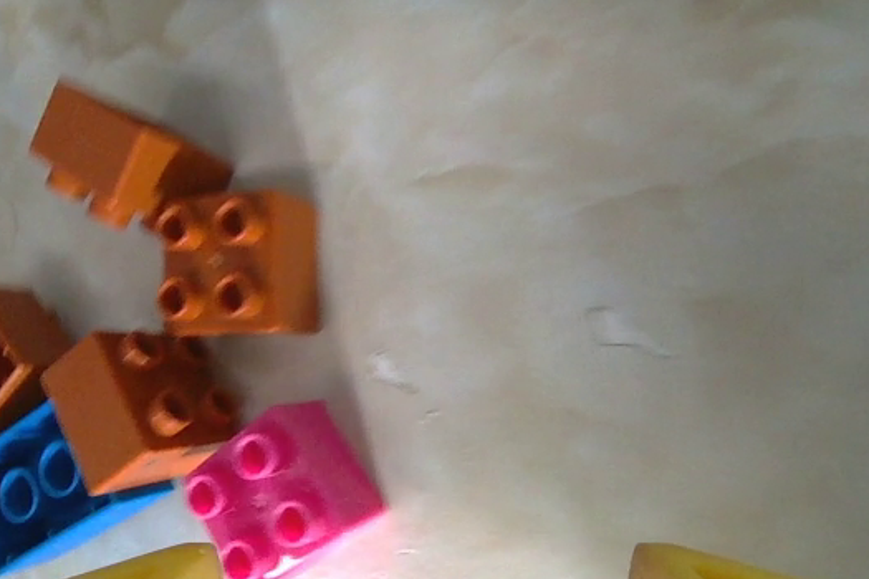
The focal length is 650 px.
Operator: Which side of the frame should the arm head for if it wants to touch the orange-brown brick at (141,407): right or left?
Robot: left
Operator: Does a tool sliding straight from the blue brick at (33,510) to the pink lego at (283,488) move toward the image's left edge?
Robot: no
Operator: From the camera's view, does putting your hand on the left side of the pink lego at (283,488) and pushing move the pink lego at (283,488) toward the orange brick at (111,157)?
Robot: no
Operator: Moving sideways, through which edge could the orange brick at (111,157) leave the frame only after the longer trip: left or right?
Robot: right
